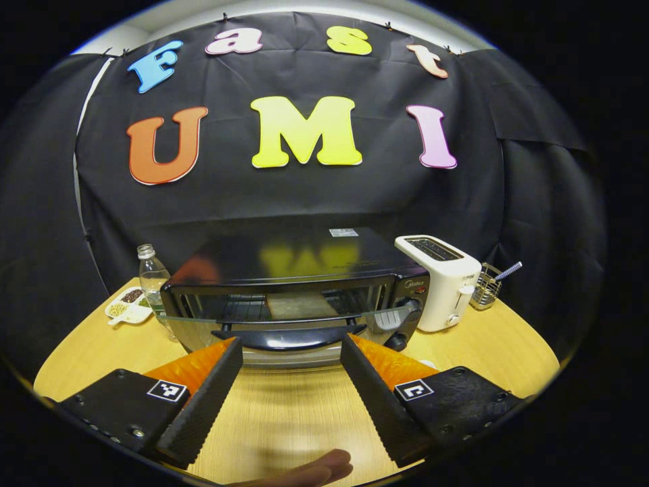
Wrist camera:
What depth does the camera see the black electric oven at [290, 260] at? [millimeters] ~262 millimeters
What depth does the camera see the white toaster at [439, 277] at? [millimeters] ~310 millimeters
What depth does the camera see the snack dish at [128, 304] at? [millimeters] ~336 millimeters
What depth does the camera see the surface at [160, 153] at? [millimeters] ~483 millimeters
